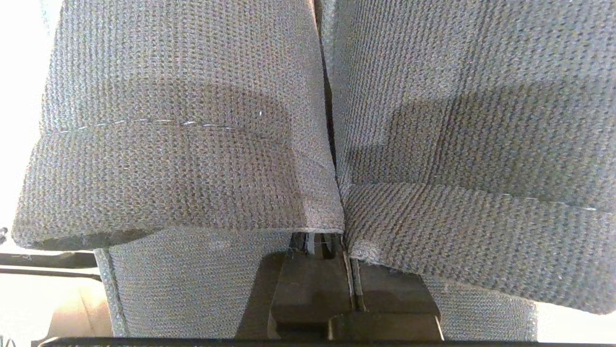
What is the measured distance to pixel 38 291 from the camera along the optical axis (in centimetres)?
32.3

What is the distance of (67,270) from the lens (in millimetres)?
321

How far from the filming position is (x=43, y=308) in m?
0.326

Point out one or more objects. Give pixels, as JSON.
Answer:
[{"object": "slippers", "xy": [192, 144]}]
